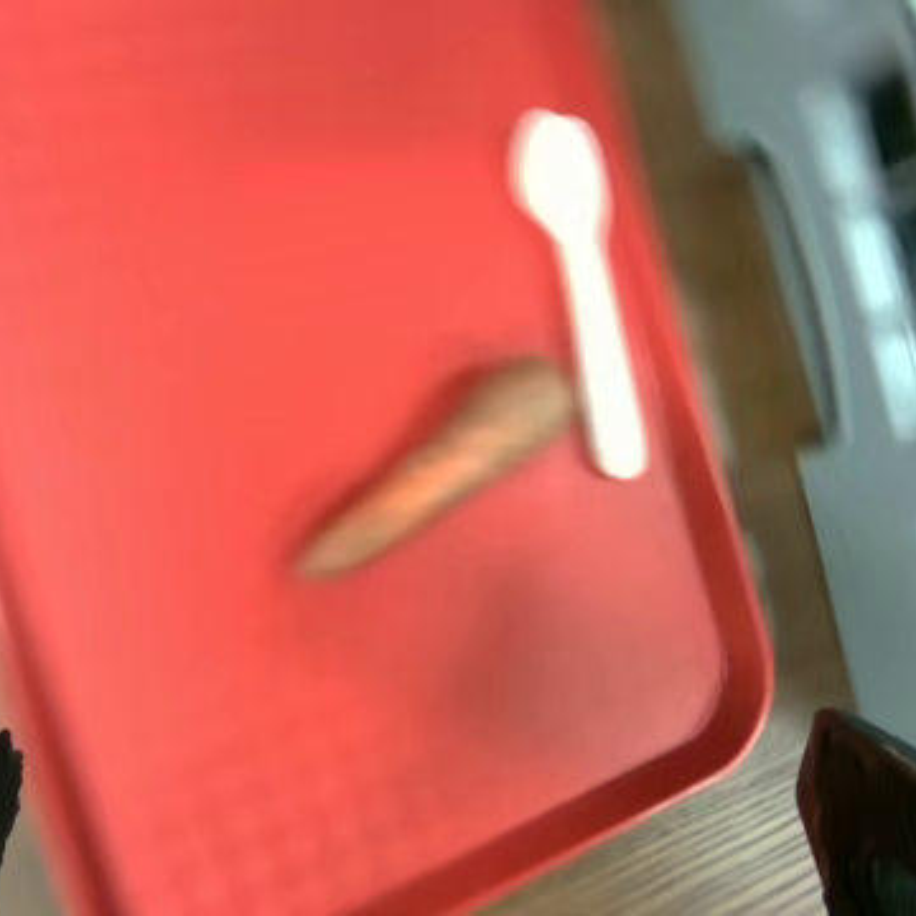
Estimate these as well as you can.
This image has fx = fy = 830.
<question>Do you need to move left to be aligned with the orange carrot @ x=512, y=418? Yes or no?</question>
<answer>No</answer>
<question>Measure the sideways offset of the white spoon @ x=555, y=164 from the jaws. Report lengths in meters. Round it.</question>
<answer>Right: 0.06 meters</answer>
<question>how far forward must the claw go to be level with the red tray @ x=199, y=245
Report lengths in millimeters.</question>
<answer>244 millimeters</answer>
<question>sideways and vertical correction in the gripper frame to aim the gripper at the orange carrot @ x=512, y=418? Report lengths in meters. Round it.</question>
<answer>Right: 0.04 meters, then down: 0.05 meters</answer>
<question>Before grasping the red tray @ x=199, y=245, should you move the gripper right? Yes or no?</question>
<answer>No</answer>
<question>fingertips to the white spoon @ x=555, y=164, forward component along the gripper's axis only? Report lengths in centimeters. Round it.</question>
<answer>30 centimeters</answer>
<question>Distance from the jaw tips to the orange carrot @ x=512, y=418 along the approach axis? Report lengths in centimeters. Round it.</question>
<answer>22 centimeters</answer>
